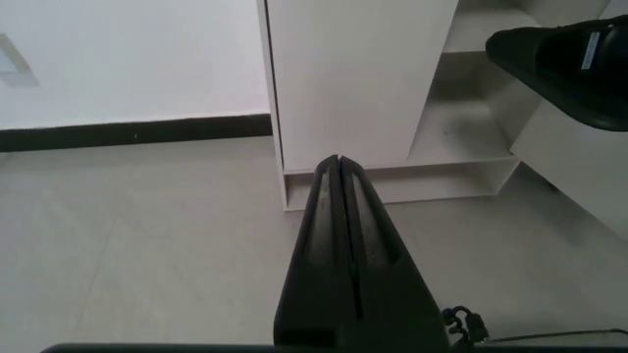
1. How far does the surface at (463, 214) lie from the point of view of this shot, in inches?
31.3 in
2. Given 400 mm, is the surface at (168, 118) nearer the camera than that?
no
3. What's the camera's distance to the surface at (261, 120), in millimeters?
889 mm
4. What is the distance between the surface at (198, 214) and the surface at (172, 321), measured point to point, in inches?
9.7 in
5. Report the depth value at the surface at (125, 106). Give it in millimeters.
827 mm
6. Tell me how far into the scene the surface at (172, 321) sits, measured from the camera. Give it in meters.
0.622 m
